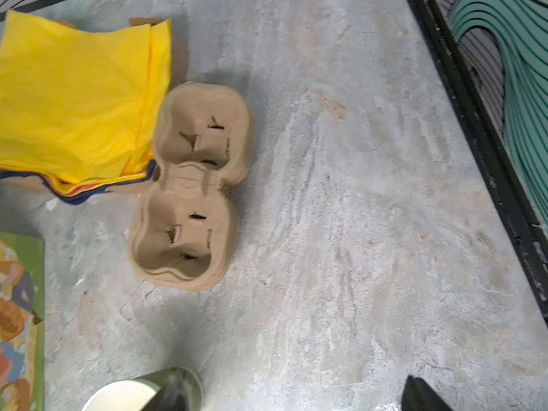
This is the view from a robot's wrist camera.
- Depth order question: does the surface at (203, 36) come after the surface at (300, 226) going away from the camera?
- Yes.
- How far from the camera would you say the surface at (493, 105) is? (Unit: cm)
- 41.2cm.
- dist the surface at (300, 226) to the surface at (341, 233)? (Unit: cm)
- 5.4cm.
